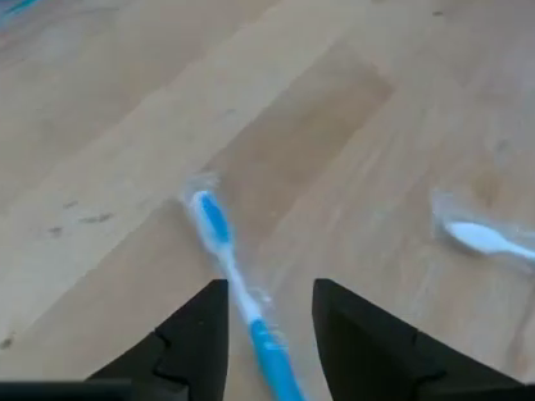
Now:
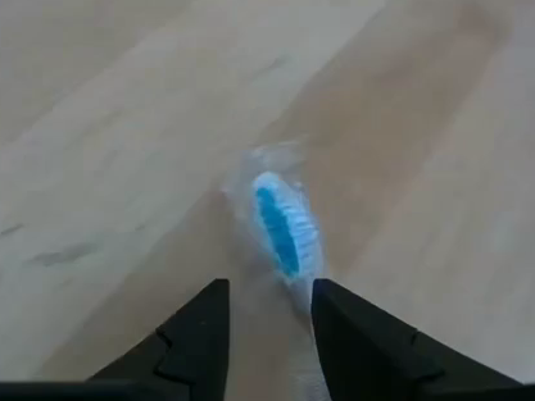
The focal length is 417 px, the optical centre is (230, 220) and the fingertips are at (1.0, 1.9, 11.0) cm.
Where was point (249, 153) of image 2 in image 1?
[194, 176]
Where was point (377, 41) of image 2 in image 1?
[296, 97]
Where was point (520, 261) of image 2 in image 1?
[386, 238]
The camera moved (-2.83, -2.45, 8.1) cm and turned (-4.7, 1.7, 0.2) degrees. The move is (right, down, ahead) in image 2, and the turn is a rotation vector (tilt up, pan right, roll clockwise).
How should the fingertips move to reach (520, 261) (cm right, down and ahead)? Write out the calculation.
Match in image 1: (386, 238)
Lens distortion: small
Corrected for the turn = (386, 238) rotated by (4.7, -1.7, -0.2) degrees = (372, 203)
Parallax in x = 372 - 520 = -148 px
Pixels from centre = 372 - 230 = 142 px
Depth = (focal length · move right - pixels from centre · move ahead) / parallax = (417 · (-2.83) - 142 · 8.1) / (-148) = (-1180.11 - 1150.2) / (-148) = -2330.31 / (-148) = 15.7 cm
Right of the camera ≈ 11.1 cm
Down from the camera ≈ 1.6 cm
Offset = (right, down, depth) - fingertips = (11.1, 1.6, 15.7) - (1.0, 1.9, 11.0) = (10.1, -0.3, 4.7) cm
Would the fingertips close on that exact spot? no
